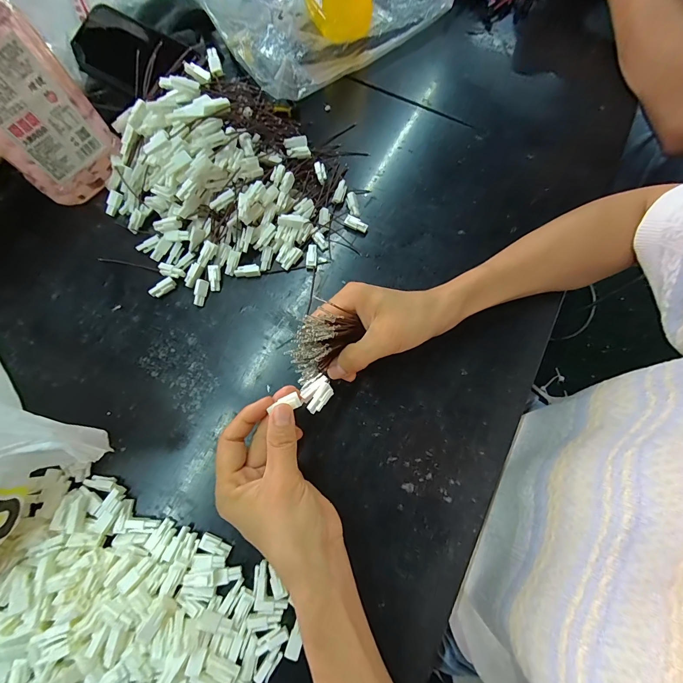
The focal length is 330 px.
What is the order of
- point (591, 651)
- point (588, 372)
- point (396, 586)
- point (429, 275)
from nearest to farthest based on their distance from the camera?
1. point (591, 651)
2. point (396, 586)
3. point (429, 275)
4. point (588, 372)

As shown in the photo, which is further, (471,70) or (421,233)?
(471,70)

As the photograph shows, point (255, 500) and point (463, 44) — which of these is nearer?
point (255, 500)

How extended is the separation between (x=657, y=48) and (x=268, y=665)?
730 mm

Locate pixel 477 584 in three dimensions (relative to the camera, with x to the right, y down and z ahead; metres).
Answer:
(0.125, 0.223, 0.305)

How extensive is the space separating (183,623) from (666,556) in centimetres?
31.1

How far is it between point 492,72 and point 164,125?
415 mm

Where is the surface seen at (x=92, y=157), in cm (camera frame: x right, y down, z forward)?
(-25.6, -18.9, 34.0)

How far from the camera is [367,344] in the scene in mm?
252

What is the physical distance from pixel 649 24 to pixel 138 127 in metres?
0.586

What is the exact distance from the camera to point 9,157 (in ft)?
0.983

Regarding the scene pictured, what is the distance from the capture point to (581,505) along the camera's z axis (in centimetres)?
23.8

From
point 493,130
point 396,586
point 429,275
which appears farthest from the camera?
point 493,130

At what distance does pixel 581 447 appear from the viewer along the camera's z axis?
0.869 ft

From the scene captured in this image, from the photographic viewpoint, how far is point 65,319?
32.6 cm

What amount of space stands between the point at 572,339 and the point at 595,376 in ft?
0.447

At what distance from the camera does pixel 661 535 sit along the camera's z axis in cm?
18.6

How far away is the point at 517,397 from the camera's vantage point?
31.0 cm

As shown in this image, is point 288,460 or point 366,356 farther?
point 366,356

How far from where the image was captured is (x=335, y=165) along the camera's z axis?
384mm

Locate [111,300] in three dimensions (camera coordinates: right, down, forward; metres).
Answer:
(-0.231, -0.041, 0.333)

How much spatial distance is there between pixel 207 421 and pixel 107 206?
255mm

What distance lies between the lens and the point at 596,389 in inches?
11.50
